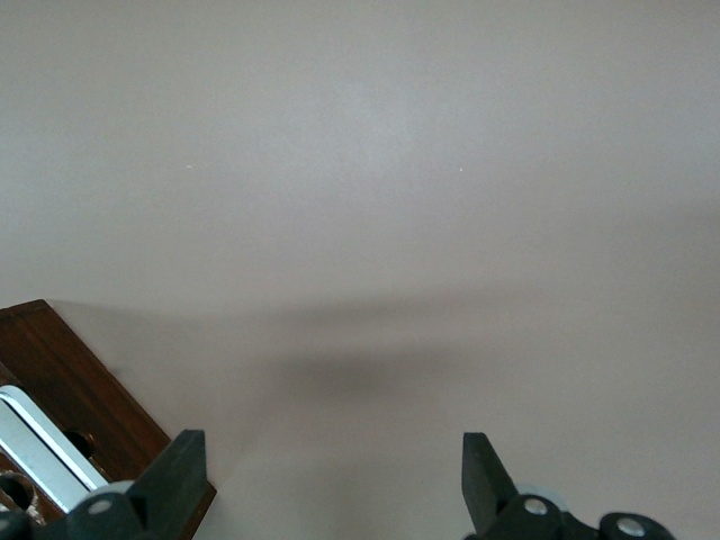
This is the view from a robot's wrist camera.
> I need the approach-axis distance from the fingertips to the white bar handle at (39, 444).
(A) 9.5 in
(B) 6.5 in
(A) 9.5 in
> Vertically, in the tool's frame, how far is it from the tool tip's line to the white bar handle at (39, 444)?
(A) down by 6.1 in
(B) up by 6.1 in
(A) down by 6.1 in
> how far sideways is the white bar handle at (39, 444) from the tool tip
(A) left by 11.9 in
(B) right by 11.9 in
(A) left by 11.9 in
